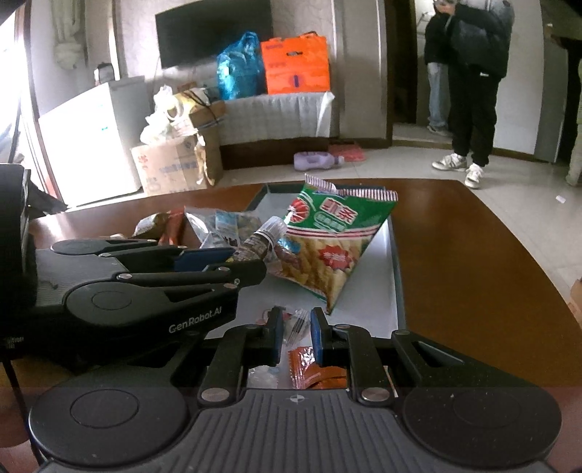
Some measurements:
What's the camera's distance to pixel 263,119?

approximately 171.8 centimetres

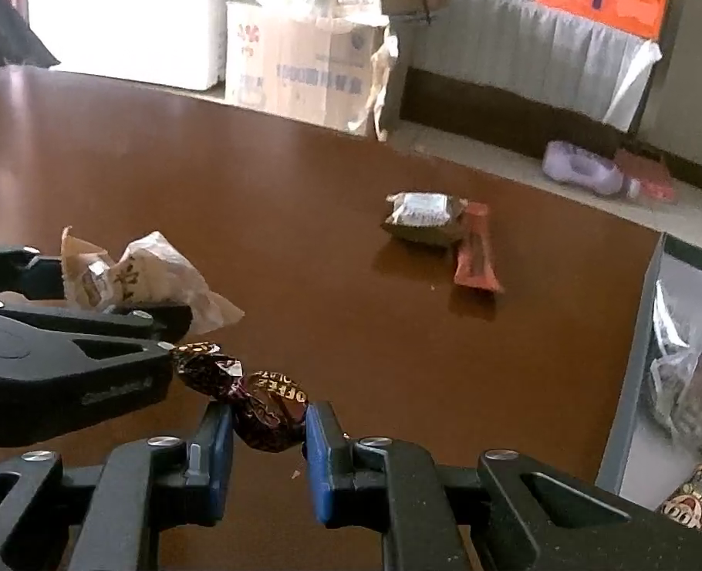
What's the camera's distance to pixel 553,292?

approximately 39.1 centimetres

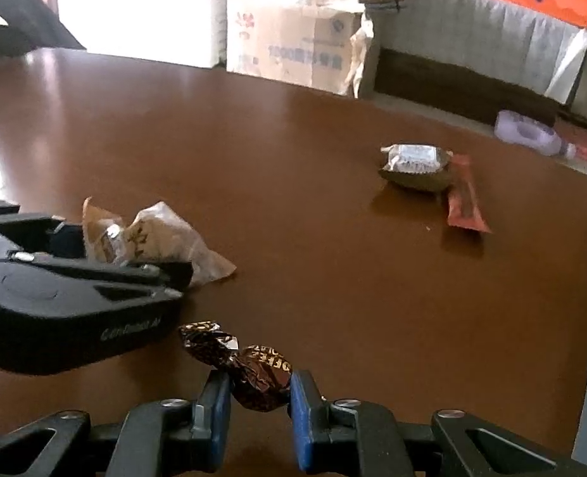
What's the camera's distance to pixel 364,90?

approximately 163.3 centimetres

